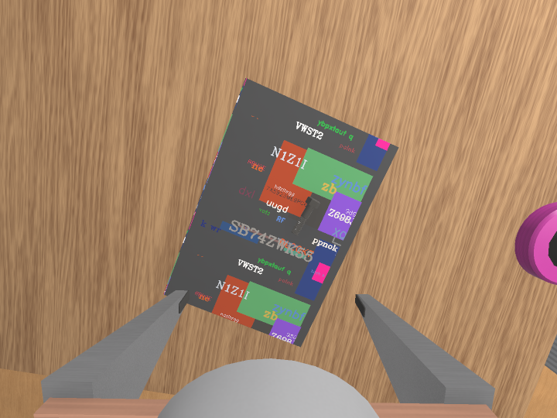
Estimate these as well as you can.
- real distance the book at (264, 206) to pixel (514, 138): 27.3 centimeters.
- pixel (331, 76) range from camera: 27.7 centimeters.
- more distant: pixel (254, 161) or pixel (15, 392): Pixel (15, 392).
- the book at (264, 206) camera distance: 28.1 centimeters.
